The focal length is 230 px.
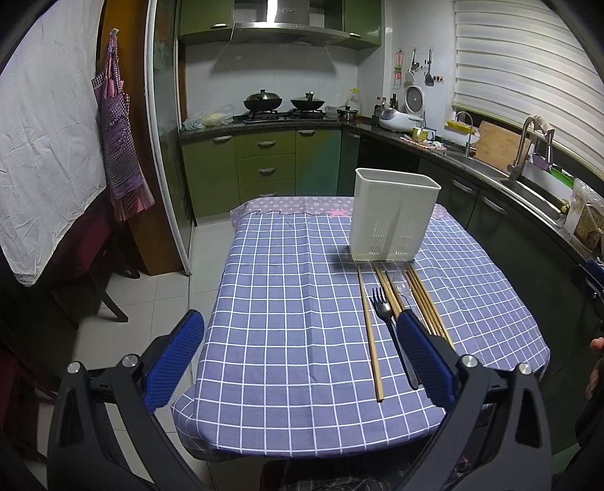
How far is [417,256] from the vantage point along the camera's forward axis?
43.2 cm

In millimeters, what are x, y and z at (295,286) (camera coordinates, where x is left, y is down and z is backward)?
(6, 62, -370)

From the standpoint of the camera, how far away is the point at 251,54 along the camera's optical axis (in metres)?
1.540

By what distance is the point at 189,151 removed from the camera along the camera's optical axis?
1470mm

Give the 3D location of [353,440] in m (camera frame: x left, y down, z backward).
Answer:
(-0.058, 0.205, -0.180)

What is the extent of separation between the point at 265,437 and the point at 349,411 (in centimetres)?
9.7

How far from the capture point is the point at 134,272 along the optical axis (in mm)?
1320

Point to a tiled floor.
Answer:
(132, 314)

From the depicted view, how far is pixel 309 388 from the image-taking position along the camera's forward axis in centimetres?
23.6

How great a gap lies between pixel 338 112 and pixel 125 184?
5.915ft

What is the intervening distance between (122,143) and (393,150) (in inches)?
58.44

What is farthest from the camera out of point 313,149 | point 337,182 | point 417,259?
point 337,182

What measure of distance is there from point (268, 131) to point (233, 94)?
663 mm

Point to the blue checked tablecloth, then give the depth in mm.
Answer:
(294, 302), 343 mm

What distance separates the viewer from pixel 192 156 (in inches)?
59.02

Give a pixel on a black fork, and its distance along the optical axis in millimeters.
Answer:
[389,325], 306 millimeters

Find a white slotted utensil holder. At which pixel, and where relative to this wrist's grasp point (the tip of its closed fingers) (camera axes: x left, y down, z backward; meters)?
(392, 215), offset (-0.155, -0.088, -0.229)

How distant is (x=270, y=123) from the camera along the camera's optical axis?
1.550 meters

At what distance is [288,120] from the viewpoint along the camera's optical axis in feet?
5.355

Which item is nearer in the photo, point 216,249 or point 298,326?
point 298,326

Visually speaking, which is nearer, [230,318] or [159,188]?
[230,318]

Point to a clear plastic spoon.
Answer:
(401, 285)
